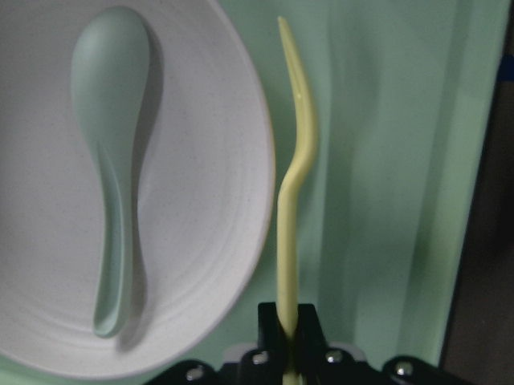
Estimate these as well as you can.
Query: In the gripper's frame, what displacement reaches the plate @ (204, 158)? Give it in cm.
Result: 3.7 cm left, then 7.3 cm up, then 1.7 cm forward
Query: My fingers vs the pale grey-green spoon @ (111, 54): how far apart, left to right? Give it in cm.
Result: 7.7 cm left
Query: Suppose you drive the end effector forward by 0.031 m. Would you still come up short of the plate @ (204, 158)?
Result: No
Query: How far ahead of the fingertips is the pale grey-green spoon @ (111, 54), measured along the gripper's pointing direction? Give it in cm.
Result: Around 1.5 cm
